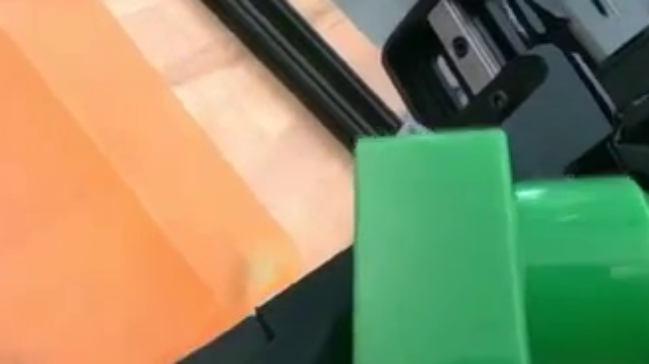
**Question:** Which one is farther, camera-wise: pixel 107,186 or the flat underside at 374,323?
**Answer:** Pixel 107,186.

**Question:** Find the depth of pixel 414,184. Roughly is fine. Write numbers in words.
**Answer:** Seven centimetres.

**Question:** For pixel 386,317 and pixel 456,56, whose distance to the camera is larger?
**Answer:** Pixel 456,56.

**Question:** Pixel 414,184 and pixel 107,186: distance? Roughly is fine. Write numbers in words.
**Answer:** Thirty-six centimetres.

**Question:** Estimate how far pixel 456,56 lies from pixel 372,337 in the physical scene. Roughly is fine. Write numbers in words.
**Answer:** Thirteen centimetres.

